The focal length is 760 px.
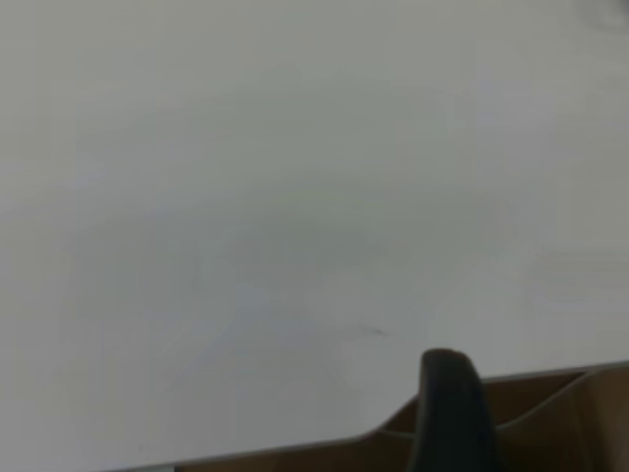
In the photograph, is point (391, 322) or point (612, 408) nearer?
point (391, 322)

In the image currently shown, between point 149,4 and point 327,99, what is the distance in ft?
0.479

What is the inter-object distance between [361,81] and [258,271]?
148 millimetres

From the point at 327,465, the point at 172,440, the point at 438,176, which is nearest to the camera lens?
the point at 172,440

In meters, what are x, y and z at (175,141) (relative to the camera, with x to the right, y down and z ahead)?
(-0.090, -0.061, 0.497)

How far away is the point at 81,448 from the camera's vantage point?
42.9 centimetres

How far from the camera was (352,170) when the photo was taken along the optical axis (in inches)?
19.13

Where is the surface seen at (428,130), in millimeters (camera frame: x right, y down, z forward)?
(74, -69, 495)

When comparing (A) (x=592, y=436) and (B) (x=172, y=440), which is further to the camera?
(A) (x=592, y=436)

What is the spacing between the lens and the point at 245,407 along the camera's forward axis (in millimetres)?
434

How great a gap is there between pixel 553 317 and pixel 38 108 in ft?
1.158

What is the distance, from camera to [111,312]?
0.456 metres

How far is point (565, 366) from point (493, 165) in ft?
0.432

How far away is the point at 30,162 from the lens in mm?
494

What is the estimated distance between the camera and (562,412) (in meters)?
1.219

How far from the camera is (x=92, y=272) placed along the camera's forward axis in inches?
18.33

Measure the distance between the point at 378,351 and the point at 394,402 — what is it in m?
0.338

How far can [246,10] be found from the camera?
533 millimetres

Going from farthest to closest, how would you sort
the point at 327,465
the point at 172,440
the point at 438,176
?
the point at 327,465 → the point at 438,176 → the point at 172,440

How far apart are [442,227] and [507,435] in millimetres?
834

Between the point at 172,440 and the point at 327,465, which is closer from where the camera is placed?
the point at 172,440

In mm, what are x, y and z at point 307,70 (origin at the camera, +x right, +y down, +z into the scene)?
(-5, -112, 514)

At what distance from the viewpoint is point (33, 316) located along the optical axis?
45.7 centimetres
